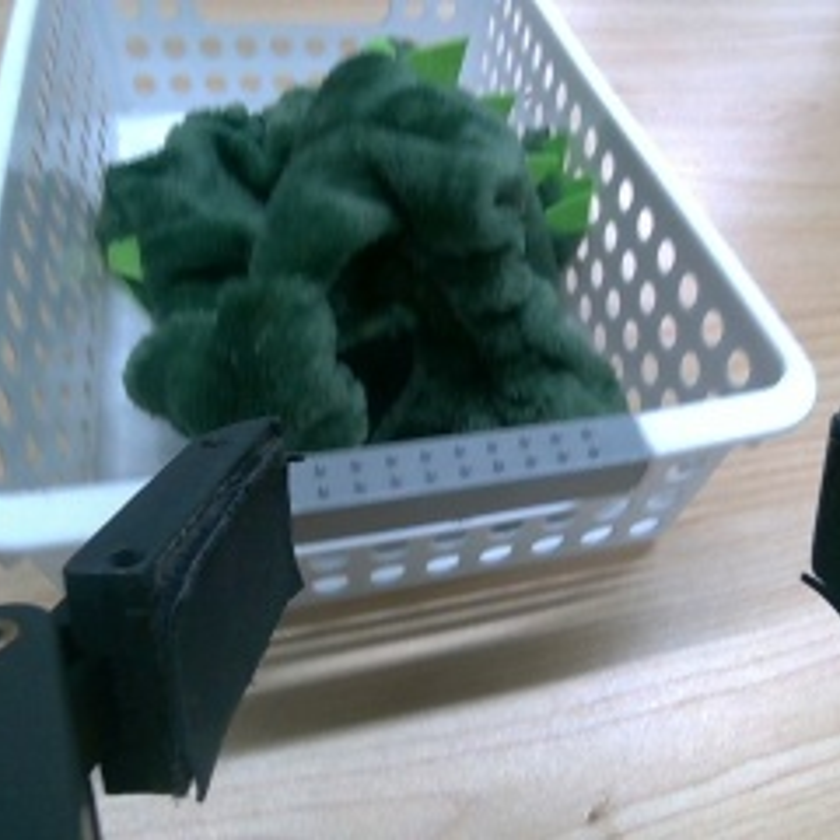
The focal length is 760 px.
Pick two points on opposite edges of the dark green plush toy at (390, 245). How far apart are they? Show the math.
True size ≈ 14.2 cm
Edges: (136, 286), (585, 214)
Size in the image = √((585 − 136)² + (286 − 214)²) = 455 px
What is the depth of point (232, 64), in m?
0.314
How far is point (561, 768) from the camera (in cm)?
18.1
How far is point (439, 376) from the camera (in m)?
0.207
